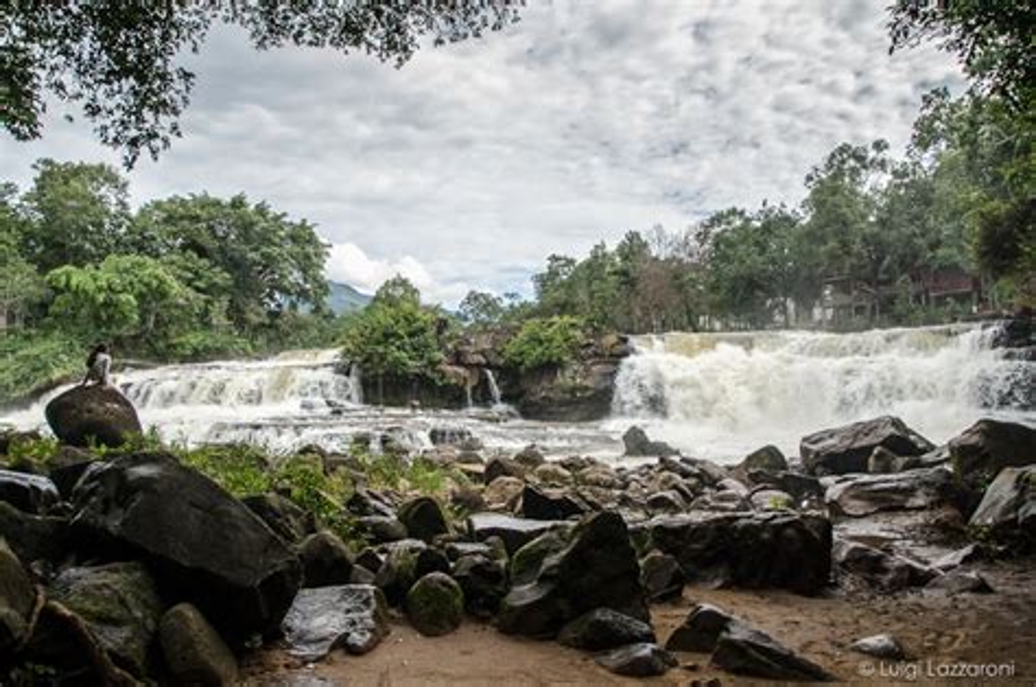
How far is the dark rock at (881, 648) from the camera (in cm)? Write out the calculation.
Endpoints: (849, 645), (905, 651)
Physical size ≈ 34.9 cm
Size in pixels = √((905 − 849)² + (651 − 645)²) = 56 px
Focal length ≈ 680 px
Distance from the camera = focal length × physical size / size in pixels = 680 × 34.9 / 56 = 423.8 cm
